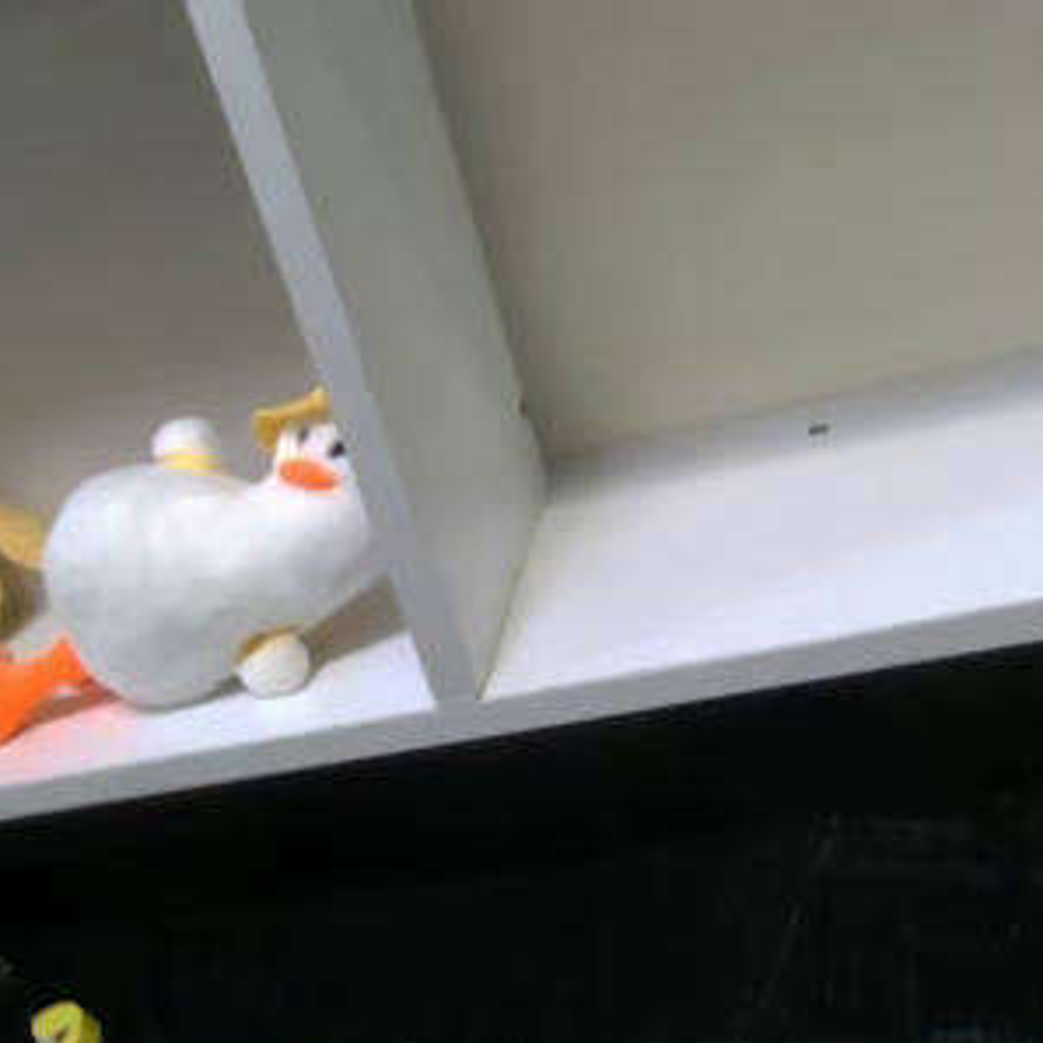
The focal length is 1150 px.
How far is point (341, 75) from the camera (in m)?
0.311
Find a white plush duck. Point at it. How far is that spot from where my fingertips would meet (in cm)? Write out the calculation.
Where the fingertips would meet: at (582, 993), depth: about 9.9 cm
White plush duck: at (201, 565), depth: about 34.1 cm
Forward = object depth - fingertip depth = 34.1 - 9.9 = 24.2 cm
Right of the fingertips: about -11.2 cm
Down from the fingertips: about -5.3 cm
Total distance = sqrt(forward^2 + right^2 + down^2) = sqrt(24.2^2 + (-11.2)^2 + (-5.3)^2) = 27.2 cm
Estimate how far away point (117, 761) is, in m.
0.344
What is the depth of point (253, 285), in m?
0.435
